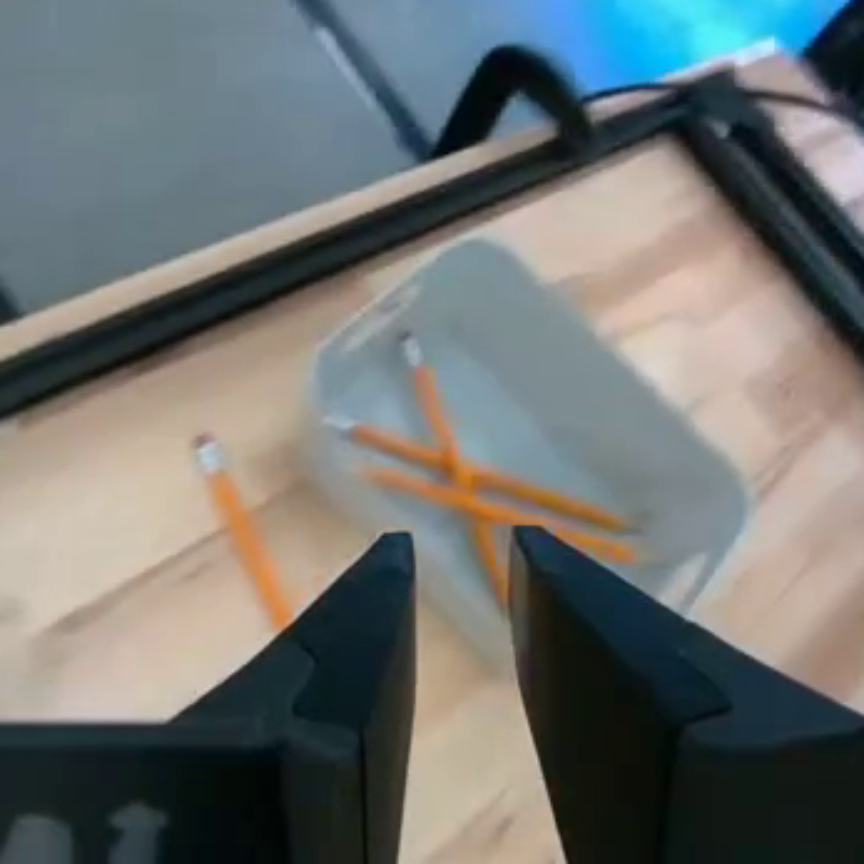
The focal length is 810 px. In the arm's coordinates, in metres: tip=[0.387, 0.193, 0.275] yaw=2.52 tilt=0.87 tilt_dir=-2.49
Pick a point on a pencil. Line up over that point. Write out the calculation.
Pencil: at (222, 491)
Spot straight below the gripper: (203, 749)
Gap right in the image: about -0.003 m
Gap up in the image: about 0.116 m
Image right, in the arm's axes = (cos(yaw), sin(yaw)) = (cos(2.52), sin(2.52)) = (-0.813, 0.582)
Image up, in the arm's axes = (-sin(yaw), cos(yaw)) = (-0.582, -0.813)
Move = gap right * image right + gap up * image up = -0.003 * (-0.813, 0.582) + 0.116 * (-0.582, -0.813) = (-0.065, -0.096) m
Target = tip + move = (0.387, 0.193) + (-0.065, -0.096) = (0.322, 0.097) m
Length of the move = sqrt((-0.065)^2 + (-0.096)^2) = 0.116 m
Lined up before the move (within 0.02 m)? 0.116 >= 0.02, so no
